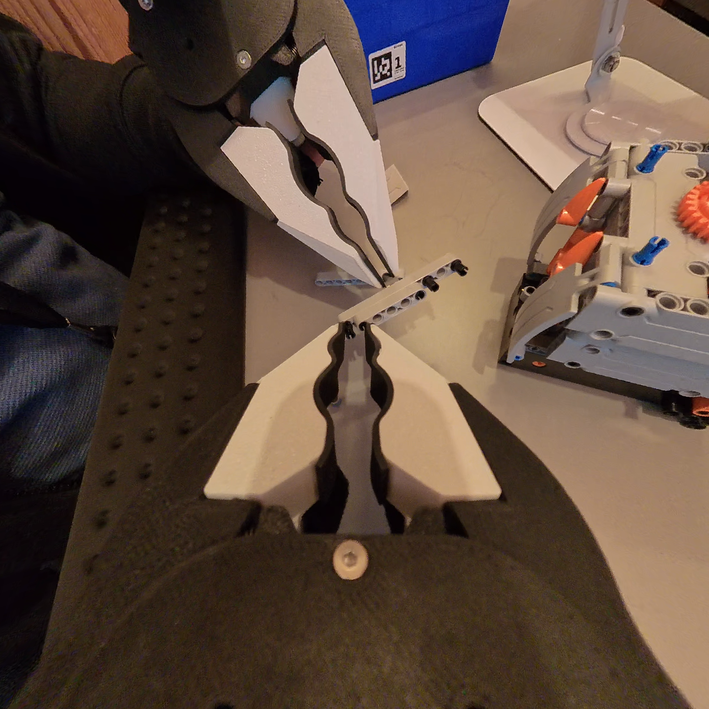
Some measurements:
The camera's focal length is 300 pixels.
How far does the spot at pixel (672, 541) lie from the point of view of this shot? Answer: Maybe 14.4 centimeters.
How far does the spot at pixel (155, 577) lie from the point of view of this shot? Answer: Maybe 5.0 centimeters.
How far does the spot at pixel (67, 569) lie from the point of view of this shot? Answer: Maybe 15.9 centimeters.
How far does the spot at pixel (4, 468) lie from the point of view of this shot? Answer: Maybe 18.2 centimeters.
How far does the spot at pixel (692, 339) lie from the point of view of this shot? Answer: Maybe 10.0 centimeters.
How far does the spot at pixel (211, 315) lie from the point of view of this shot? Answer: Maybe 22.1 centimeters.
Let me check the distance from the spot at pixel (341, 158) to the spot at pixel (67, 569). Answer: My estimate is 25.5 centimeters.
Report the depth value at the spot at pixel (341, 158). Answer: 14.0 centimeters from the camera.
